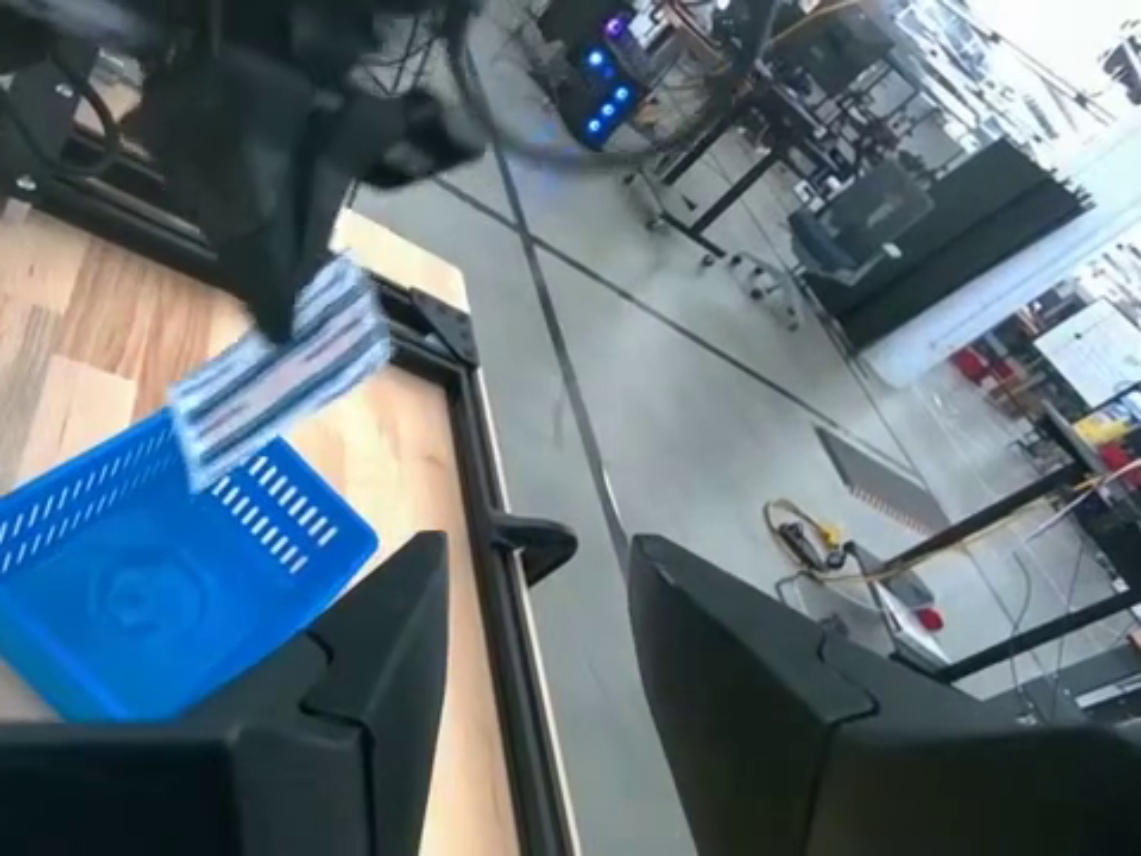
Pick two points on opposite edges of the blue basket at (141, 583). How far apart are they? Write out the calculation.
Physical size ≈ 15.0 cm
Edge pixels: (2, 658), (308, 466)
Size in pixels = √((308 − 2)² + (658 − 466)²) = 361 px
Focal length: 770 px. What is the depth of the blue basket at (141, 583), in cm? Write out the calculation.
Distance from the camera = focal length × physical size ÷ size in pixels = 770 × 15.0 ÷ 361 = 32.0 cm
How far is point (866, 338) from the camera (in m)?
5.149
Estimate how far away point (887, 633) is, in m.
2.821
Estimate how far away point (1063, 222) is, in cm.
450.2
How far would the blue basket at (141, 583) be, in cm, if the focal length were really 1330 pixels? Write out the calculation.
Distance from the camera = focal length × physical size ÷ size in pixels = 1330 × 15.0 ÷ 361 = 55.3 cm
